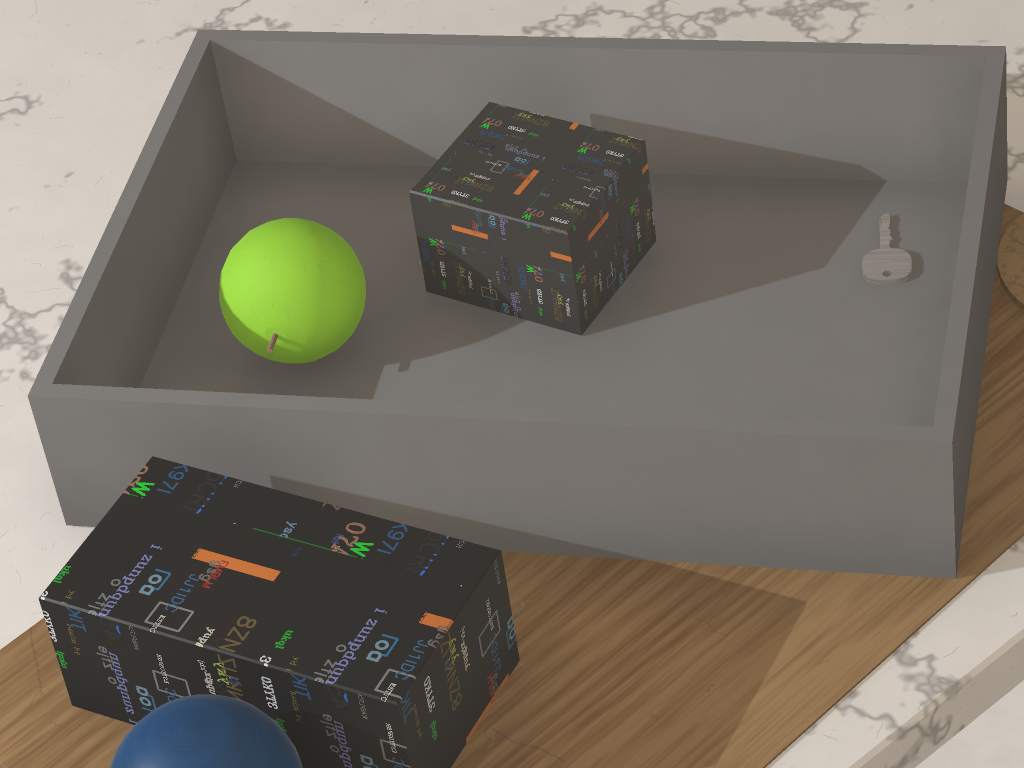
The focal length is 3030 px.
If I'm looking through this camera, how far away is the box @ (x=534, y=217)?
Answer: approx. 1.32 metres
From the camera, how far is the key @ (x=886, y=260)?
Answer: approx. 1.36 metres
Tell me the distance between the camera and pixel (x=295, y=55).
Answer: approx. 1.43 metres
Which is the more faraway one, pixel (x=607, y=176) or pixel (x=446, y=649)?
Answer: pixel (x=607, y=176)
